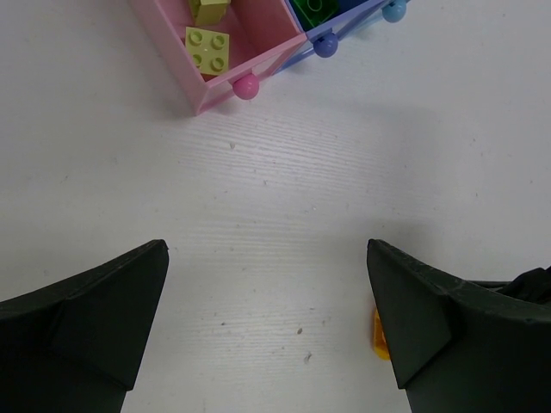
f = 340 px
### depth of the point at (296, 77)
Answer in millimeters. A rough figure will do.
290 millimeters

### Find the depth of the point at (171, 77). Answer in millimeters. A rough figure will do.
256 millimeters

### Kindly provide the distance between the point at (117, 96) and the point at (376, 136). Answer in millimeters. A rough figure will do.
224 millimeters

